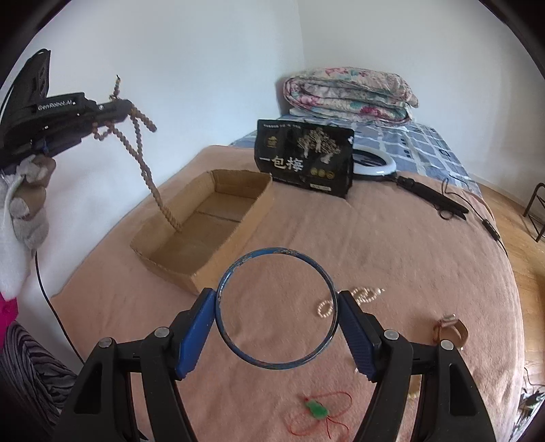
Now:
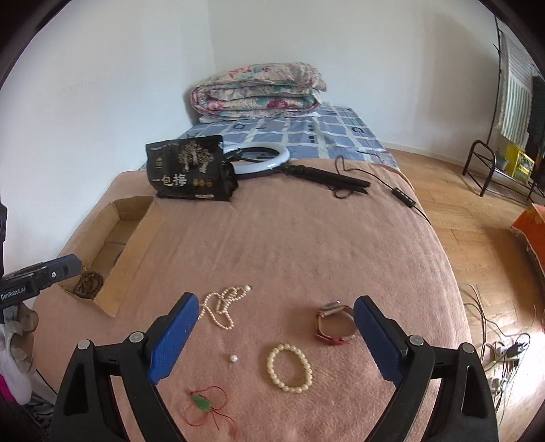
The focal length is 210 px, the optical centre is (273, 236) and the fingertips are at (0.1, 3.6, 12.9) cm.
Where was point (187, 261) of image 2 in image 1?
[308, 251]
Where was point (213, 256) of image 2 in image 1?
[337, 251]
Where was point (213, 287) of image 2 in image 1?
[340, 284]
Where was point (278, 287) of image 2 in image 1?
[404, 294]
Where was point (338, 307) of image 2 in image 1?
[453, 321]
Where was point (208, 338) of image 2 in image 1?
[334, 339]
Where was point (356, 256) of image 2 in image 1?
[461, 276]
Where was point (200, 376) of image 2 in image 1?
[320, 380]
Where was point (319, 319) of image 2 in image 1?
[438, 330]
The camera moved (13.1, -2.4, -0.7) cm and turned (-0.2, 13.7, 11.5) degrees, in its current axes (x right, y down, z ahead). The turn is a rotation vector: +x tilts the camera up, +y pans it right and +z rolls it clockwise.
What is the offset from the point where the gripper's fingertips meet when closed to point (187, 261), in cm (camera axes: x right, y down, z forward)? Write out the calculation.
In image 1: (308, 251)
Lens distortion: too large to triangulate
Depth ≈ 34.5 cm
Right of the camera ≈ -15.2 cm
Down from the camera ≈ 4.4 cm
From the fingertips = (right, down, depth) - fingertips = (-15.2, 4.4, 34.5) - (0.1, 3.6, 12.9) = (-15.3, 0.8, 21.6) cm
Would closing now pinch that exact spot? no
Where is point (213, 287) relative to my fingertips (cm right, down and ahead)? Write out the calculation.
In image 1: (340, 284)
Lens distortion: too large to triangulate
Depth ≈ 30.7 cm
Right of the camera ≈ -9.4 cm
Down from the camera ≈ 8.0 cm
From the fingertips = (right, down, depth) - fingertips = (-9.4, 8.0, 30.7) - (0.1, 3.6, 12.9) = (-9.5, 4.4, 17.8) cm
Would closing now pinch that exact spot? no
